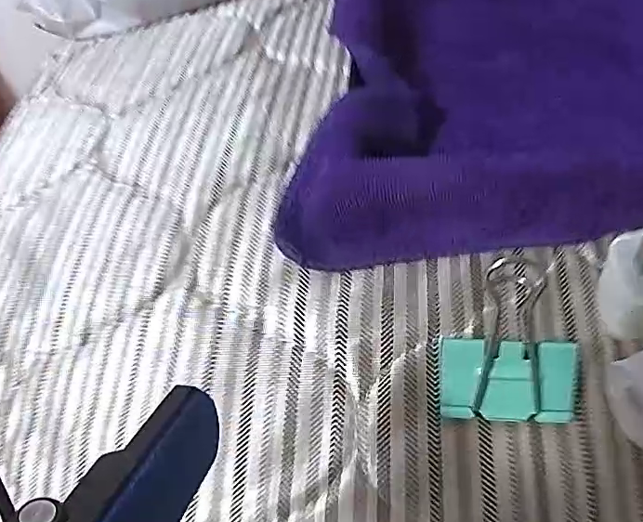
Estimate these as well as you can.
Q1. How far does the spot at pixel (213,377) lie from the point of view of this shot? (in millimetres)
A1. 199

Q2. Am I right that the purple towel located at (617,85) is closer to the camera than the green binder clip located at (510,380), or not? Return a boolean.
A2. false

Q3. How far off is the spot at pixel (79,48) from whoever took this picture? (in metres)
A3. 0.363

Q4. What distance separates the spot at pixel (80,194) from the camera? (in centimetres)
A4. 27.2

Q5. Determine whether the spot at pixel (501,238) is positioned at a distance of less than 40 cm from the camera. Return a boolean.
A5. true

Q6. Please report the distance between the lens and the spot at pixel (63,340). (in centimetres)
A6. 22.3

